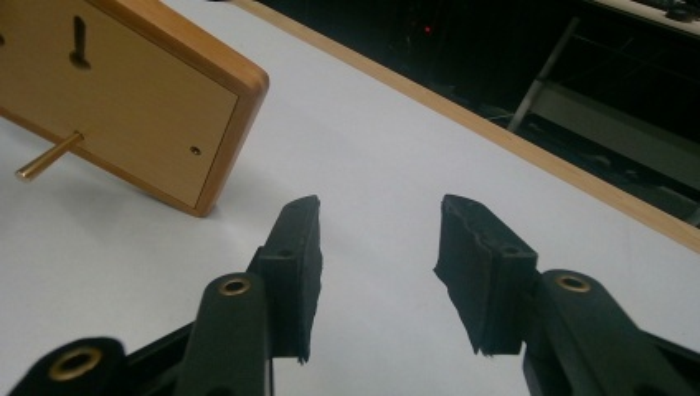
Q1. camera to the brass peg at <45, 160> distance pls
Tell me briefly.
A1. Close to 18.9 centimetres.

Q2. For this image, determine the depth of point <496, 340>. Tell me briefly.
A2. About 7.7 centimetres from the camera.

Q3. How far back from the lens is point <22, 200>? Tell me briefly.
A3. Close to 22.8 centimetres.

Q4. Tell me: point <489, 225> or point <629, 108>, which is nearer the camera? Tell me briefly.
A4. Point <489, 225>.

Q5. In this picture, how far from the camera is point <243, 73>? Tell me briefly.
A5. About 17.7 centimetres from the camera.

Q6. what depth is point <215, 154> at
Tell me briefly.
A6. About 20.7 centimetres from the camera.

Q7. What is the depth value of point <198, 218>? Tell me briefly.
A7. I'd say 24.8 centimetres.

